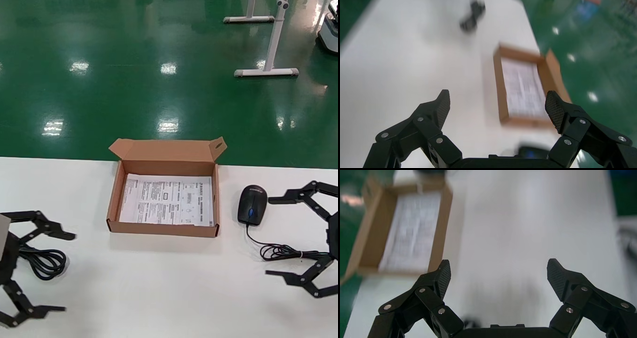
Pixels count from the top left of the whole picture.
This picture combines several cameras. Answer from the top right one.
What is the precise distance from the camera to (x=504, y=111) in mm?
383

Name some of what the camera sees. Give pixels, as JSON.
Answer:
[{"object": "mouse", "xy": [532, 153]}, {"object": "box", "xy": [499, 87]}]

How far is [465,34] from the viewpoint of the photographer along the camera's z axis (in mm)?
527
